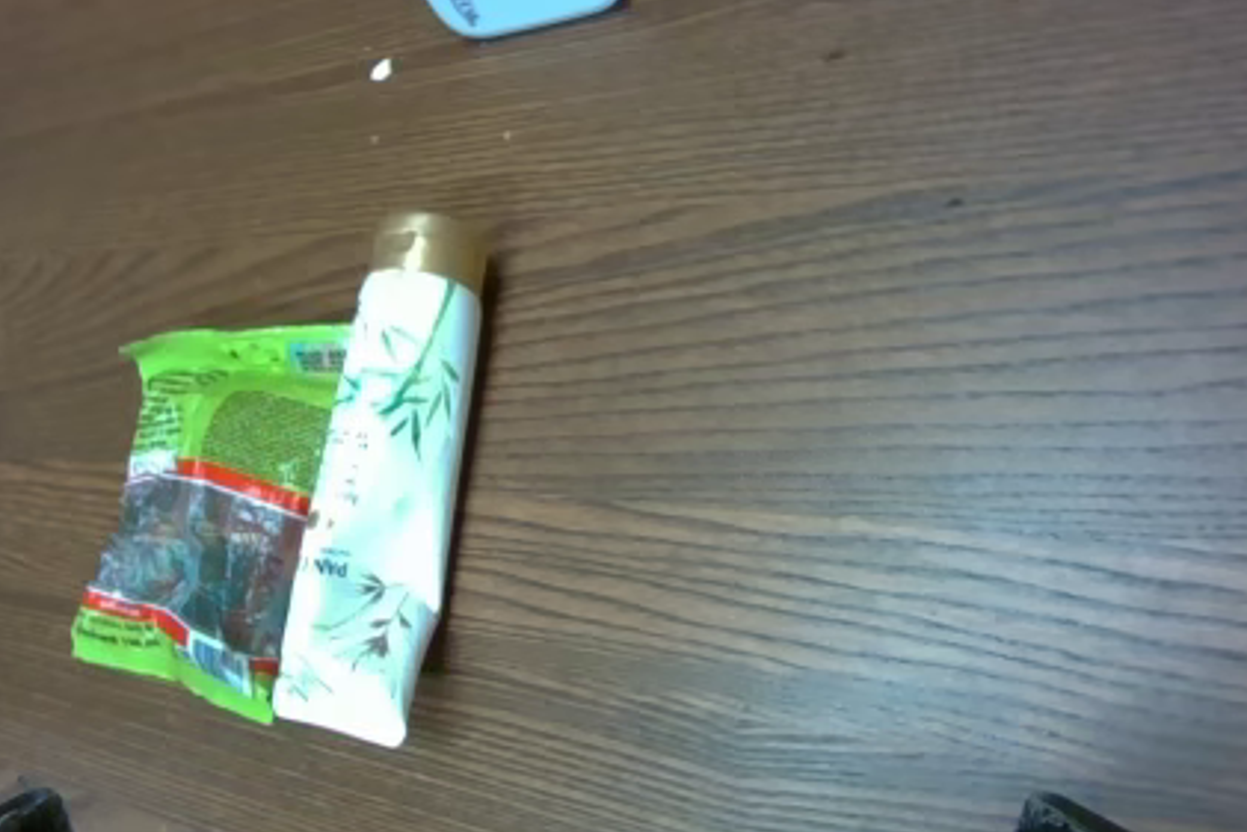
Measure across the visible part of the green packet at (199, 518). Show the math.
True size: about 16.0 cm
Edges: (168, 678), (237, 333)
Size in pixels = sqrt((237 - 168)^2 + (678 - 333)^2) = 352 px
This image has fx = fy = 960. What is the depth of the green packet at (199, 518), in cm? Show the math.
Distance = focal length * true size / size in pixels = 960 * 16.0 / 352 = 43.6 cm
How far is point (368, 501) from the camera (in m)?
0.37
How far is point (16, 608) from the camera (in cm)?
52.0
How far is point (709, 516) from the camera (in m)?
0.35
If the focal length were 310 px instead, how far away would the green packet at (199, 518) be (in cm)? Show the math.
Distance = focal length * true size / size in pixels = 310 * 16.0 / 352 = 14.1 cm
